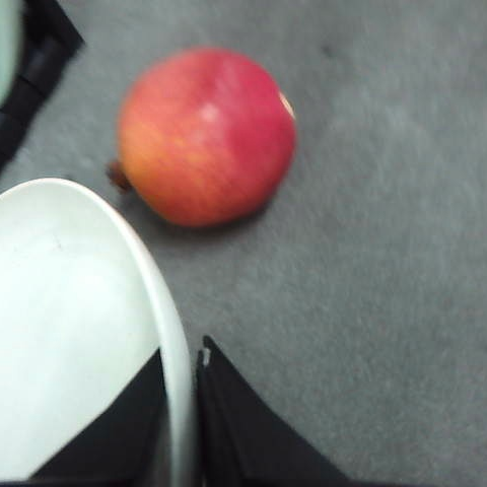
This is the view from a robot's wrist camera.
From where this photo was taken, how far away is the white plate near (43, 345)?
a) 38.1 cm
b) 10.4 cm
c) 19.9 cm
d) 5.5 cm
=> c) 19.9 cm
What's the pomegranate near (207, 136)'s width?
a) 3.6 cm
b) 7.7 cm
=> b) 7.7 cm
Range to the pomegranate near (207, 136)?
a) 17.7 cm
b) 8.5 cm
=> a) 17.7 cm
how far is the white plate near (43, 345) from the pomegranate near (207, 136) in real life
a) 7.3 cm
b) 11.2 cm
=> b) 11.2 cm
